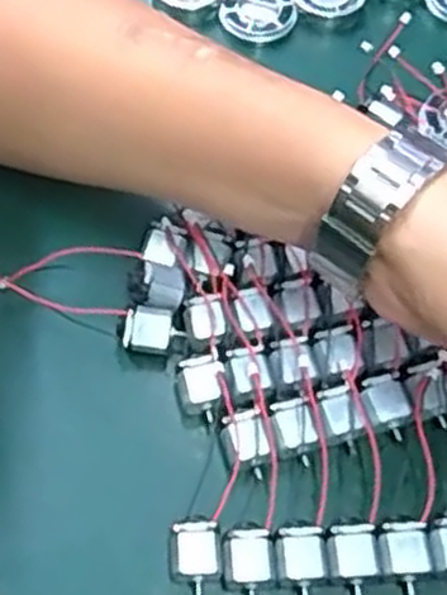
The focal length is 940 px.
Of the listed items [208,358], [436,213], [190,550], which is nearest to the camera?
[436,213]

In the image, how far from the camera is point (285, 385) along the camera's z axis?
389mm

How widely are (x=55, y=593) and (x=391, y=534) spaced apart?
0.13m

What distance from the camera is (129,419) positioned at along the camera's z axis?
15.58 inches

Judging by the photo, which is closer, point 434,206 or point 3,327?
point 434,206

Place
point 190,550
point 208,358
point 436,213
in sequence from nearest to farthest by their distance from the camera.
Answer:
point 436,213, point 190,550, point 208,358

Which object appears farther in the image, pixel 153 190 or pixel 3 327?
pixel 3 327

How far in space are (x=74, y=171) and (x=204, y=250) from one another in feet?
0.22

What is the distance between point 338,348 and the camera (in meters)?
0.40

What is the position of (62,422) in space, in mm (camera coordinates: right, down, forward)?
(-68, 53, 393)

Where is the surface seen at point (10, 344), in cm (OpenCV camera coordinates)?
(-9.5, 2.1, 41.0)

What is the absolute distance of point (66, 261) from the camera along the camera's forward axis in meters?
0.41

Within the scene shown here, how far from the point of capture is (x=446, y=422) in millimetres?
389

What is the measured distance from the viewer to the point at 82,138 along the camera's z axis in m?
0.38

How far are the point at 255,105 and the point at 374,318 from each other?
0.362 ft

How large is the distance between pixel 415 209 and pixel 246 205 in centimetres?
7.1

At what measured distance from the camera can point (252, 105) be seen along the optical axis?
343 millimetres

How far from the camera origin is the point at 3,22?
0.38m

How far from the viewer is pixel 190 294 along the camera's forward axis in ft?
1.33

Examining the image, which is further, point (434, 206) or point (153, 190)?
point (153, 190)

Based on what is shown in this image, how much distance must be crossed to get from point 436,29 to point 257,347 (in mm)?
222

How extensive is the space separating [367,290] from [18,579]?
17.4 centimetres

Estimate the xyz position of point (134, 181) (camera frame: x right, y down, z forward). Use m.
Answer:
(-0.036, -0.047, 0.379)
